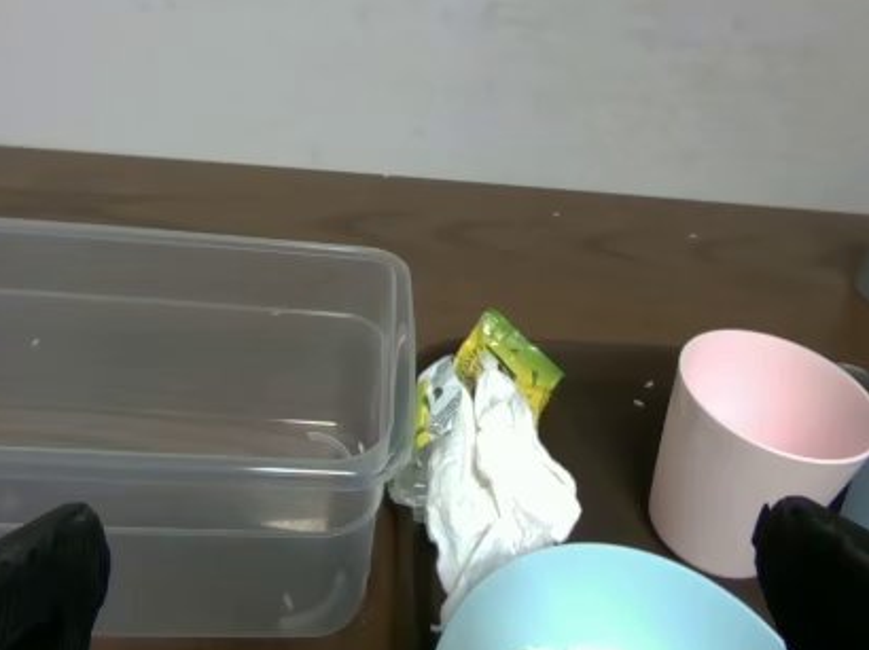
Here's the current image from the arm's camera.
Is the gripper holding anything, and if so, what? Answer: The gripper doesn't appear to be holding anything.
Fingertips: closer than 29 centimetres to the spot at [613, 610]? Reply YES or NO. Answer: YES.
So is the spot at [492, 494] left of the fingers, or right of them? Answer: right
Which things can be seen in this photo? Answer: A clear plastic container, a pink cup, a light blue rounded item, a crumpled white tissue or cloth, and a yellow-green wrapper on a dark tray.
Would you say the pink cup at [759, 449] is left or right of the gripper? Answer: right
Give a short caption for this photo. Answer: Tabletop with clear container, cups and crumpled waste
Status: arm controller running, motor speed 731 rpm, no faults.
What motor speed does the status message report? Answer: 731 rpm
